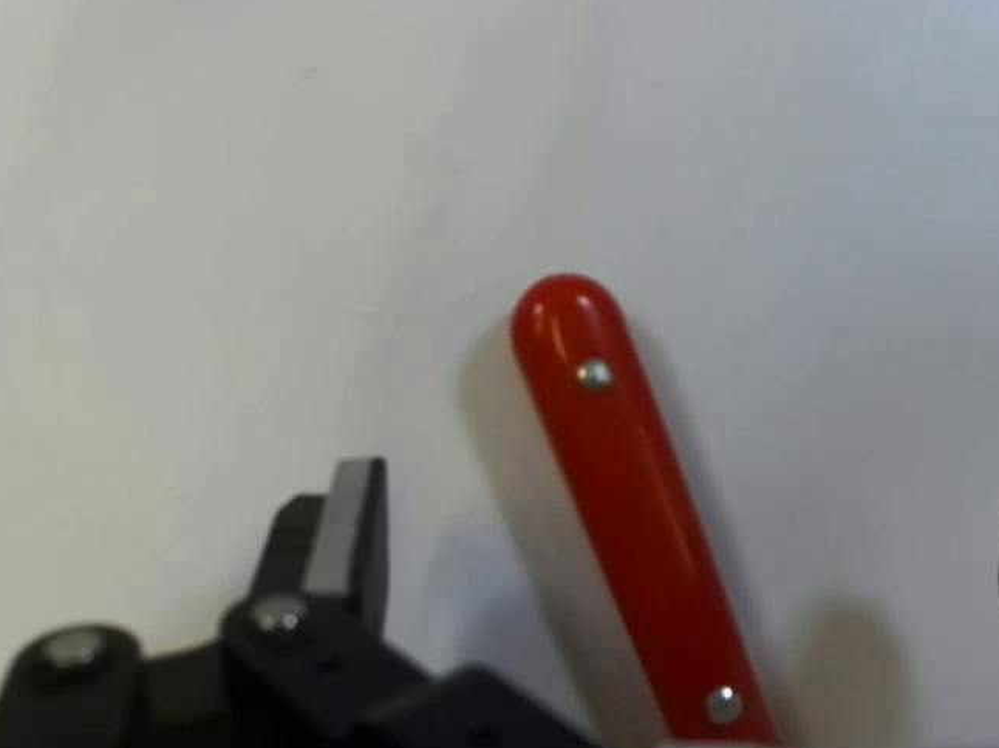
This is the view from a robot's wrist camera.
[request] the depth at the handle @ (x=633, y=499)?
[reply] 167 mm
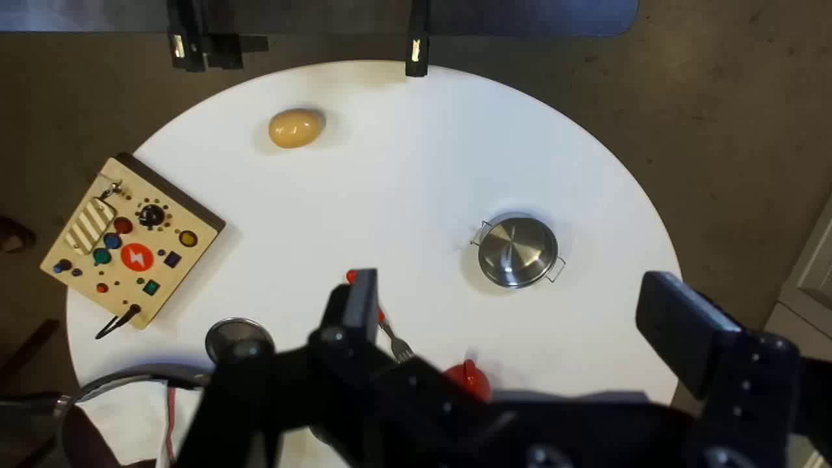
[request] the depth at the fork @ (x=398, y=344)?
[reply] 691 mm
